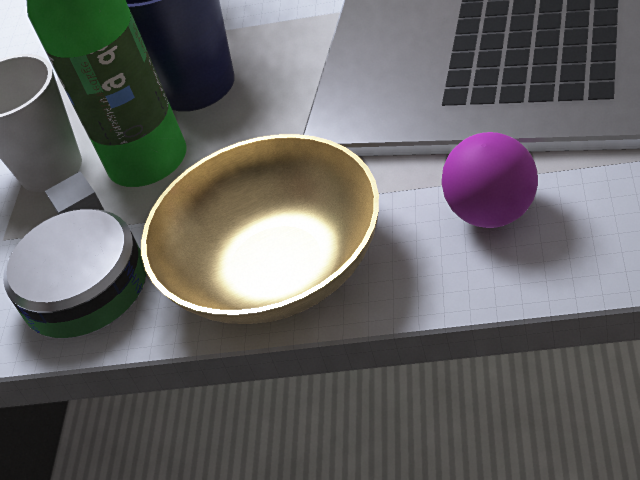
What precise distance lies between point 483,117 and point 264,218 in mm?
157

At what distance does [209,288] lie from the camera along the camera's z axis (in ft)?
2.235

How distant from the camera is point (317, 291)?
0.614 metres

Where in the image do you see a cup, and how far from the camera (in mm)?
[35, 124], 745 mm

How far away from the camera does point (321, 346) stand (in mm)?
643

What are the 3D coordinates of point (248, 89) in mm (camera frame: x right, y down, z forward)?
(-53, -111, 820)

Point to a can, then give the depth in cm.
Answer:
[75,273], 67.7 cm

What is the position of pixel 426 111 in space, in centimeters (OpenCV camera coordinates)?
(7.1, -8.6, 73.9)

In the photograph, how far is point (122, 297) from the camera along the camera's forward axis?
681 mm

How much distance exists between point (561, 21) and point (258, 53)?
0.748 ft

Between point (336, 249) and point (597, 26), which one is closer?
point (336, 249)

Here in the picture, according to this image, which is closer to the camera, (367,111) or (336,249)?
(336,249)

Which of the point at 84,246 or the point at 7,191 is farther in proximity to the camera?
the point at 7,191

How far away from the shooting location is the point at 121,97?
2.357 feet

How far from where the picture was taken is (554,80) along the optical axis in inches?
28.74

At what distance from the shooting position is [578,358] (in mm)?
1338

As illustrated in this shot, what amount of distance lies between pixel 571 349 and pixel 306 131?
0.705 m

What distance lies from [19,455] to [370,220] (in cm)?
81.6

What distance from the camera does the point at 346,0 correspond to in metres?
0.847
